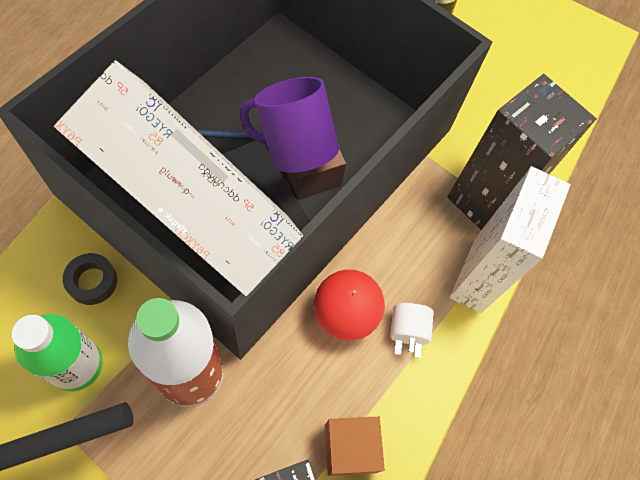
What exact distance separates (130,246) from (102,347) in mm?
130

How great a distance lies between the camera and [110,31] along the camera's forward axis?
624 millimetres

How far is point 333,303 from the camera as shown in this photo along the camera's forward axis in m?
0.638

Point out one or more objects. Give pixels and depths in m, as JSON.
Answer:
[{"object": "box", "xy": [511, 240], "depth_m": 0.559}]

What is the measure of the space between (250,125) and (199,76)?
0.521 feet

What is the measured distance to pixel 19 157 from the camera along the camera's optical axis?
1.481 meters

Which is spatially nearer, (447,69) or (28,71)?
(447,69)

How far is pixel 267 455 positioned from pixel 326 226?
0.812 ft

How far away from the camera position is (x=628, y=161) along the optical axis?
1.610m

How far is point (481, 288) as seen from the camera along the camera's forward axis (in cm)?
66.1

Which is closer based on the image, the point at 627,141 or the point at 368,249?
the point at 368,249

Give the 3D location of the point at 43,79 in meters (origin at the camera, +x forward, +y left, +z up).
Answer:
(0.595, 0.265, 0.154)

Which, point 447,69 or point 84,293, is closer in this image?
point 84,293

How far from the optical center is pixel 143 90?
49.0 centimetres

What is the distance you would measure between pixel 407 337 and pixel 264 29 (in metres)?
0.466

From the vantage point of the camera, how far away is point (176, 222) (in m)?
0.509

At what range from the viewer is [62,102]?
2.069 ft

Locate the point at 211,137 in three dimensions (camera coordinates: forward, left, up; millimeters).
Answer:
(777, 136, 128)
